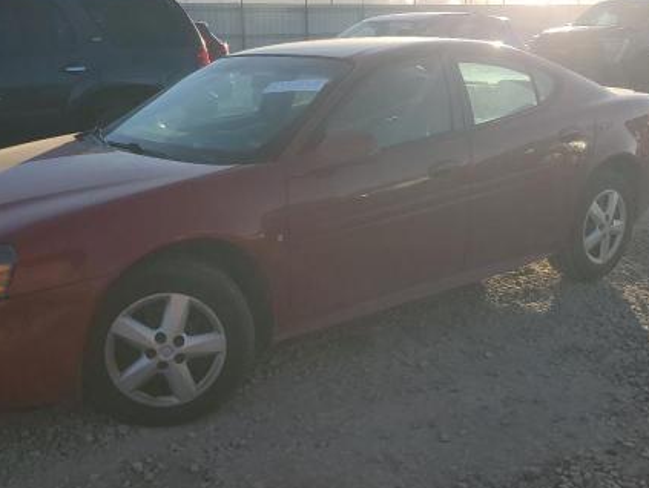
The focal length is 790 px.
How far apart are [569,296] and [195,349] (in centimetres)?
241

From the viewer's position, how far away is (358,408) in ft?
10.7

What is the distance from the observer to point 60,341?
109 inches

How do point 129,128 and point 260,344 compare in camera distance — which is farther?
point 129,128

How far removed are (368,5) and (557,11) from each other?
11.7m

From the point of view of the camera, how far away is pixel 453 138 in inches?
151

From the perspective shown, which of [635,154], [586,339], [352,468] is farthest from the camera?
[635,154]

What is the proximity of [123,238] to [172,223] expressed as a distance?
202mm

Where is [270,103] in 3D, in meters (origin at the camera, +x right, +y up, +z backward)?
(-0.26, 0.67, -3.73)

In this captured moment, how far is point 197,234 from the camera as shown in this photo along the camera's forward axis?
9.88 feet

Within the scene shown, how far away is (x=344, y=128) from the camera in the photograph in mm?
3533

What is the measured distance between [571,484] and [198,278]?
1516 mm

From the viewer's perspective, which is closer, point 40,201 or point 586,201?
point 40,201

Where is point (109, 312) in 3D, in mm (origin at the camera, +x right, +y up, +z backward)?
(-793, -252, -2863)

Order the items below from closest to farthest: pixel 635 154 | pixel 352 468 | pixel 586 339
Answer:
pixel 352 468
pixel 586 339
pixel 635 154

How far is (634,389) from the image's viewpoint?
3.45m

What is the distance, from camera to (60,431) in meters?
3.04

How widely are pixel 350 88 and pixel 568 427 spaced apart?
5.61ft

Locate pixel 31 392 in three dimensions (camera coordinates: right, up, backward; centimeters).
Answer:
(-105, -53, -278)

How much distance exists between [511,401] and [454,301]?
3.73 feet

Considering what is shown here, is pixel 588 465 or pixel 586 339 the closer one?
pixel 588 465

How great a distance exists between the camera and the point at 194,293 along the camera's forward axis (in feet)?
9.88

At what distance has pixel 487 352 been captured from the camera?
382 centimetres
